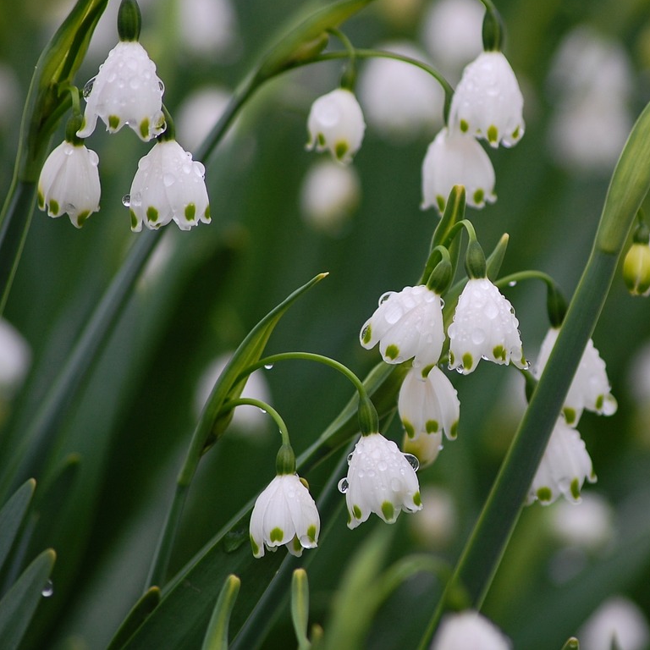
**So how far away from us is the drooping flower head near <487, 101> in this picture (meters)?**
The camera is 0.322 m from the drooping flower head near <487, 101>.

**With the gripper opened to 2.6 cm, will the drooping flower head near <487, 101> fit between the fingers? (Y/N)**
Y

